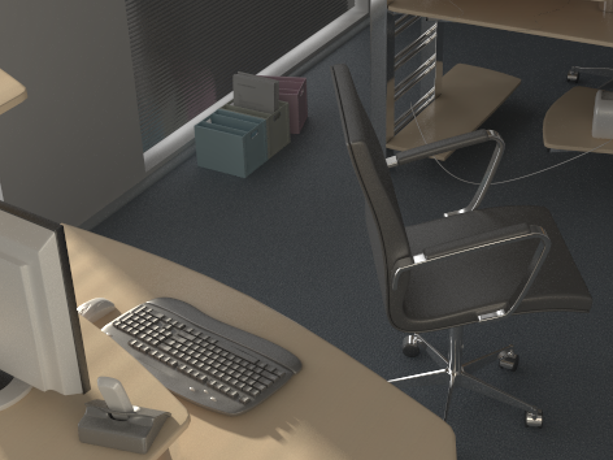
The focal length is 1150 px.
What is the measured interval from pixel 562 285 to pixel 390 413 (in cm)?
91

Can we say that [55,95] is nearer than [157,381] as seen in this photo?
No

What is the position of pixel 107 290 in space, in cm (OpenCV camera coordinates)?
(-50, 15, 287)

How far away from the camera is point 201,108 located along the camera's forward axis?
5.21m

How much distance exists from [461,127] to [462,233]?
152 cm

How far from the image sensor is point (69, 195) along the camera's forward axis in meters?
4.41

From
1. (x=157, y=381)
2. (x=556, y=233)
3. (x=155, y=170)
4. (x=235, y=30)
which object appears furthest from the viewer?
(x=235, y=30)

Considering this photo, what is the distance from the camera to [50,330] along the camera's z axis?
2111 millimetres

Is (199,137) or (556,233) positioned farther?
(199,137)

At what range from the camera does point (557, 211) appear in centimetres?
454

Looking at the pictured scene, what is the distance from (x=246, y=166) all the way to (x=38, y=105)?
102cm

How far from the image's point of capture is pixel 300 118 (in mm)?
5195

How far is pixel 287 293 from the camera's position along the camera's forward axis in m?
4.12

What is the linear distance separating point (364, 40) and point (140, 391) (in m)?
4.06

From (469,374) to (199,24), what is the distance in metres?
2.23

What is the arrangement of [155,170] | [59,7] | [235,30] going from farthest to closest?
1. [235,30]
2. [155,170]
3. [59,7]

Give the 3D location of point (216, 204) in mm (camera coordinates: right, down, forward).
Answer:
(-368, -103, 4672)

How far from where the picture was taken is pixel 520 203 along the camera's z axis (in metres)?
4.60

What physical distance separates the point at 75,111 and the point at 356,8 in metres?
2.40

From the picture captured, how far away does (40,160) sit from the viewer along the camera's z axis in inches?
166

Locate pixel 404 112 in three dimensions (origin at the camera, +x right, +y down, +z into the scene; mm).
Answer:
(448, -540, 5329)

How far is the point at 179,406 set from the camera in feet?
7.35

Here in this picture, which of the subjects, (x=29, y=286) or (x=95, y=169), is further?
(x=95, y=169)
